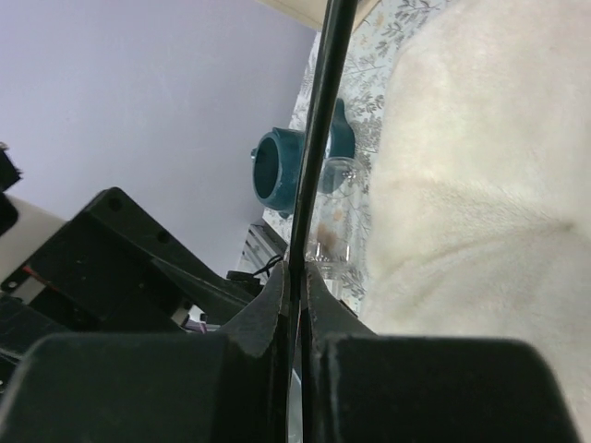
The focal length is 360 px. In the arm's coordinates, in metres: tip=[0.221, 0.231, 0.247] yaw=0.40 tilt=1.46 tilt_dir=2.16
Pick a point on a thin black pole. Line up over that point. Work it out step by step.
Thin black pole: at (339, 16)
Spot straight below the gripper: (500, 309)
Gap right in the image: about 0.085 m (as if seen from straight overhead; perspective puts the point's pixel left of the landing spot)
Gap up in the image: about 0.028 m
Image right, in the arm's axes = (cos(yaw), sin(yaw)) = (cos(0.40), sin(0.40)) = (0.921, 0.389)
Image up, in the arm's axes = (-sin(yaw), cos(yaw)) = (-0.389, 0.921)
Move = gap right * image right + gap up * image up = 0.085 * (0.921, 0.389) + 0.028 * (-0.389, 0.921) = (0.067, 0.059) m
Target = tip + move = (0.221, 0.231) + (0.067, 0.059) = (0.288, 0.290) m
Distance to move = sqrt(0.067^2 + 0.059^2) = 0.089 m
Lined up before moving (within 0.02 m)? 0.089 >= 0.02, so no
